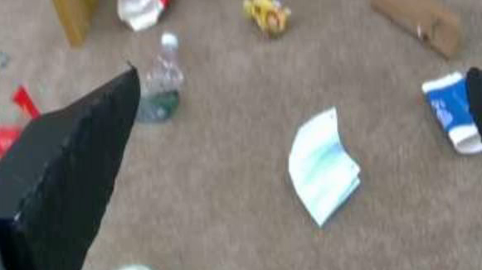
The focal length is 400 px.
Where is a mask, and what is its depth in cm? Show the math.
Location: (322, 164)
Edges: (290, 181), (351, 156)
Apparent span = sqrt((351 - 290)**2 + (181 - 156)**2) = 66 px
Physical span ~ 9.4 cm
Distance = focal length * physical span / apparent span = 400 * 9.4 / 66 = 57.0 cm
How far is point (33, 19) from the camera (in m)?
1.02
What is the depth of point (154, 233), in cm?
60.3
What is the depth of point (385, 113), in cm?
68.6
